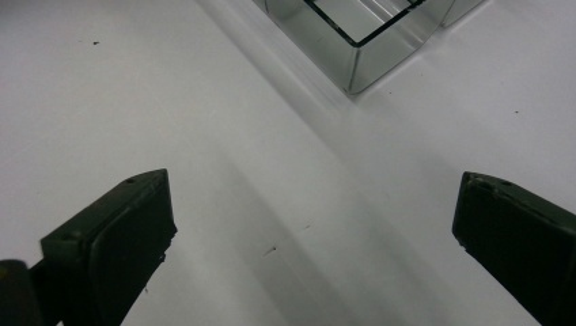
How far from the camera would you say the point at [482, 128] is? about 13.7cm
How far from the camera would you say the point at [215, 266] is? about 12.9cm
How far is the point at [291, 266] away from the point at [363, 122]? about 7.5cm
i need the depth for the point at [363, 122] about 14.3cm
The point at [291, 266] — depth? about 12.7cm
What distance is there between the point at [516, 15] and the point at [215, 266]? about 19.6cm
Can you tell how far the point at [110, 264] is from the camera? about 5.9cm
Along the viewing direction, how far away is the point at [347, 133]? about 14.2cm
